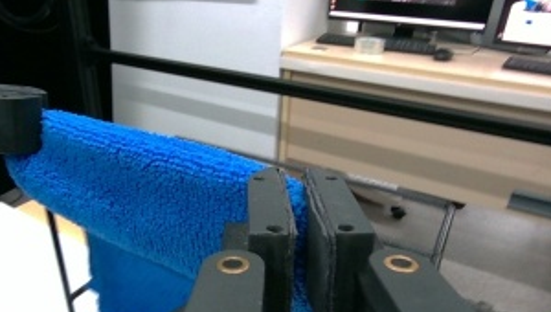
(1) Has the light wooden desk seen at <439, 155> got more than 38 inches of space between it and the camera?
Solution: yes
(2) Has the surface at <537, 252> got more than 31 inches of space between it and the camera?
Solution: yes
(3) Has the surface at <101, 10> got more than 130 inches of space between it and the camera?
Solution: no
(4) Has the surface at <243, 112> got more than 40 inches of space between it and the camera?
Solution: yes
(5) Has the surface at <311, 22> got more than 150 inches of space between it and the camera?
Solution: no
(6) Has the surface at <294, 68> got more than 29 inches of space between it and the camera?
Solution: yes
